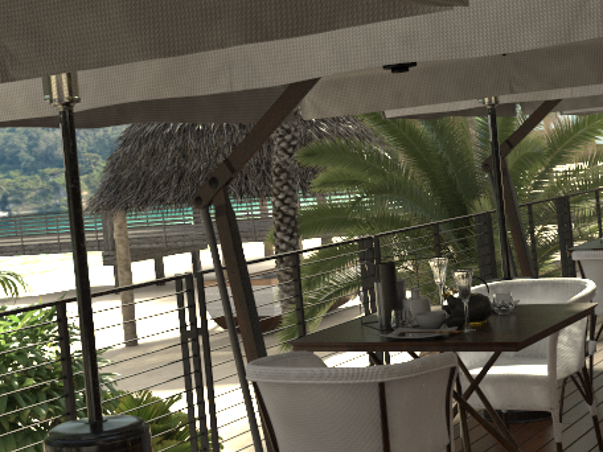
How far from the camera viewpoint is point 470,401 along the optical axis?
5131mm

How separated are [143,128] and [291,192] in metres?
10.7

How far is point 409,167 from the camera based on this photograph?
14662 mm

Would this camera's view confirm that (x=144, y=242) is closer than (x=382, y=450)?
No

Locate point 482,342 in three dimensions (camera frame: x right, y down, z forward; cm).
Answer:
(62, 40, 409)

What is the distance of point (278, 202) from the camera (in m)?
14.4

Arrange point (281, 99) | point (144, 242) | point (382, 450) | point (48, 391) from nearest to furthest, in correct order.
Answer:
point (382, 450), point (281, 99), point (48, 391), point (144, 242)

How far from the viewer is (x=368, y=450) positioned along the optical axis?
368cm

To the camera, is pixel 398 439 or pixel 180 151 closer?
pixel 398 439

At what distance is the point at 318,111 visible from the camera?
6.16 metres

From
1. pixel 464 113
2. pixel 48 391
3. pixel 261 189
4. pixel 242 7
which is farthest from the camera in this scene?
pixel 261 189

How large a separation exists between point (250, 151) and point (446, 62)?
1328 millimetres

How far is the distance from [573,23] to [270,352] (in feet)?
64.7

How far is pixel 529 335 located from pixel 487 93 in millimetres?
1846

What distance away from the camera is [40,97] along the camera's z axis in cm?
398

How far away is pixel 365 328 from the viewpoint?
15.3 feet

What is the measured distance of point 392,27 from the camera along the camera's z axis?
3.29 metres

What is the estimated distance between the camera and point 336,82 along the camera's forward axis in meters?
6.10

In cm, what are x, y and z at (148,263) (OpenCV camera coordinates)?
(-750, 184, 5745)

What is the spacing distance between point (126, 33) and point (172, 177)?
20.9 meters

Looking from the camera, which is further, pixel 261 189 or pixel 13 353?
pixel 261 189

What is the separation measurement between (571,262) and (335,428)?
6432 millimetres

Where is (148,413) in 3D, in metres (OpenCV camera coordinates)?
(-1.40, 1.72, 10.79)
